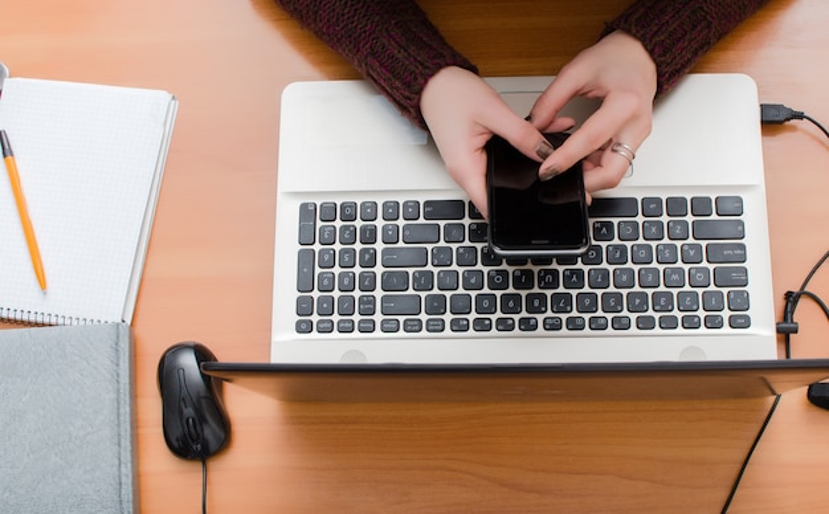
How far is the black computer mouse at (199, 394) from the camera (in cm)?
63.3
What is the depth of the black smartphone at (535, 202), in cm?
57.6
